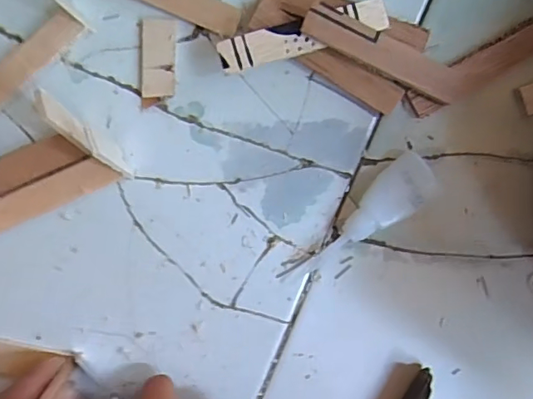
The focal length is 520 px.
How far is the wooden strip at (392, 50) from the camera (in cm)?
29.8
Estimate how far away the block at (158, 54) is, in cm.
30.3
